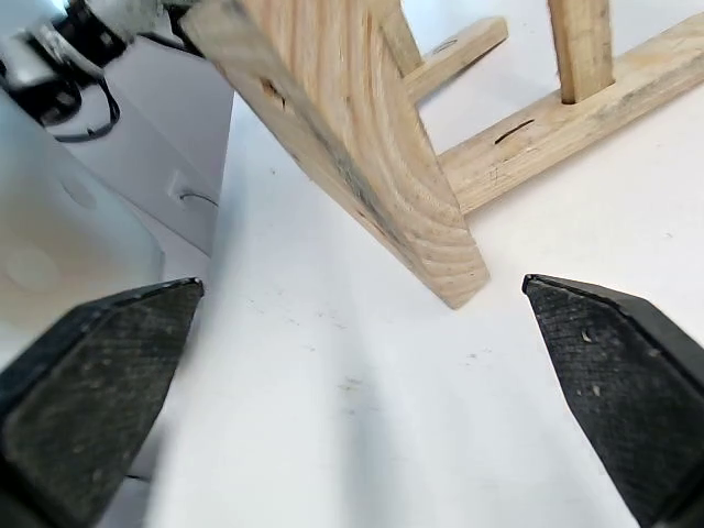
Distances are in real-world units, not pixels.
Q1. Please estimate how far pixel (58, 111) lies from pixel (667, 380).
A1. About 46.0 cm.

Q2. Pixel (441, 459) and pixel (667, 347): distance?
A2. Looks like 9.3 cm.

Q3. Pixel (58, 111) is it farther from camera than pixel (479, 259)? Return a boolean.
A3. True

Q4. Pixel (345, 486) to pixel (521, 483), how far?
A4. About 6.6 cm apart.

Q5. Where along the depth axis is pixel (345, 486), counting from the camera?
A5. Roughly 13.5 cm.

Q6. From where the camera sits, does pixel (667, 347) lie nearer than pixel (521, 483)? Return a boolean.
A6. True

